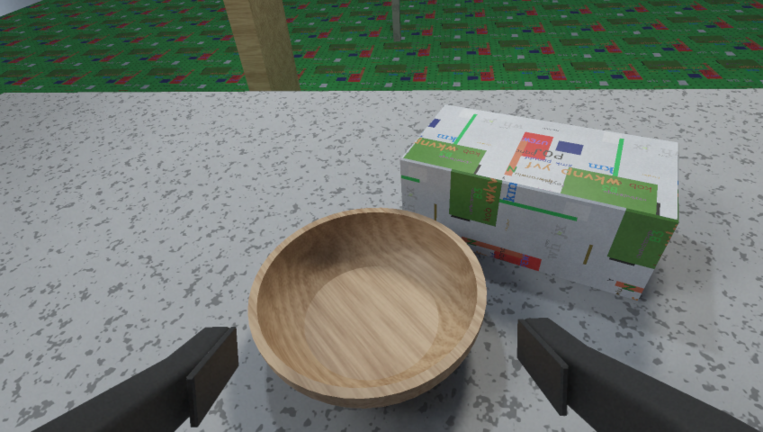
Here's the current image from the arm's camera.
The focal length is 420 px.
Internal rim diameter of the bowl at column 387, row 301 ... 8.9 centimetres
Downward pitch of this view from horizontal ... 41°
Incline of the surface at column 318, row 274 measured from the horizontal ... 35°
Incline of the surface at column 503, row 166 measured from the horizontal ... 0°
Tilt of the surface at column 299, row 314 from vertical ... 58°
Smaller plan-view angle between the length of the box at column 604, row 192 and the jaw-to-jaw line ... 29°
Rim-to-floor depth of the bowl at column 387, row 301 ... 2.3 centimetres
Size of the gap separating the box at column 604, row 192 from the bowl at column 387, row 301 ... 1.2 centimetres
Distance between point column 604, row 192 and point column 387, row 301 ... 10.3 centimetres
